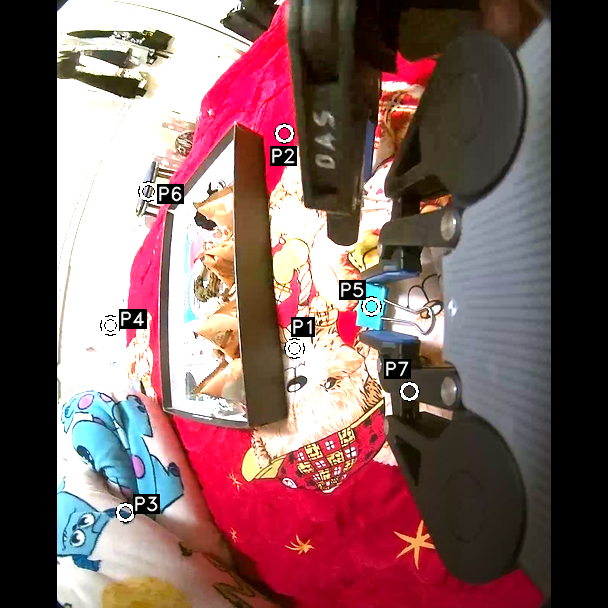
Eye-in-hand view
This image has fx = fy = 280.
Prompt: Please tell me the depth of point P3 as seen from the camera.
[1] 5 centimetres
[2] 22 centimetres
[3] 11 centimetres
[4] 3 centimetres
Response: [2] 22 centimetres

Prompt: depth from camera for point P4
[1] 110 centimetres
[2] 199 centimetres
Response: [1] 110 centimetres

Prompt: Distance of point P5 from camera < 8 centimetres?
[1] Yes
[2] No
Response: [2] No

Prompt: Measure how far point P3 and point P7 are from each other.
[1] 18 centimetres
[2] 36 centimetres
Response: [2] 36 centimetres

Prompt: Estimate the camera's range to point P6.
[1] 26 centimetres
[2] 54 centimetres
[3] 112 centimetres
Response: [3] 112 centimetres

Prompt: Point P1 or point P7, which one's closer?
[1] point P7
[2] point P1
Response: [1] point P7

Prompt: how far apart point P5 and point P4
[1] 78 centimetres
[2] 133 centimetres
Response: [2] 133 centimetres

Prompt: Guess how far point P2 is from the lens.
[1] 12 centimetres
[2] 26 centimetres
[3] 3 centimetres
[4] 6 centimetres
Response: [2] 26 centimetres

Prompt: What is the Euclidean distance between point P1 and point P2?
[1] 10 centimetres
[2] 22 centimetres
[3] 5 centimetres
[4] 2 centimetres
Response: [2] 22 centimetres

